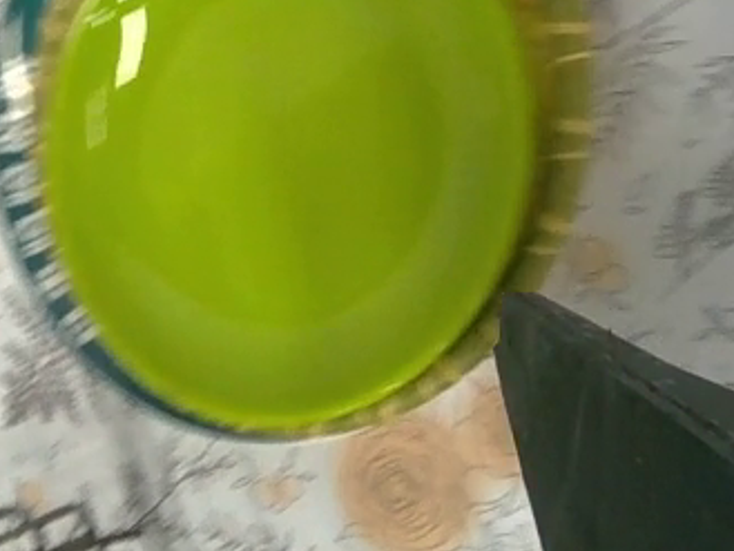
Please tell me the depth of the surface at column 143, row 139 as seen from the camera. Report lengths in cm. About 28.2 cm.
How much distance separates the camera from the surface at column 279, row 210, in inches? About 10.4 in.
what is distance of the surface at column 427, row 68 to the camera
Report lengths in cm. About 24.1 cm.
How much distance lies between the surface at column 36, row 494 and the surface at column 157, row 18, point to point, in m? About 0.190 m.
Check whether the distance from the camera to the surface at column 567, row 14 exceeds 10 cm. Yes.
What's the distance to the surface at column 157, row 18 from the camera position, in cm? About 27.6 cm.
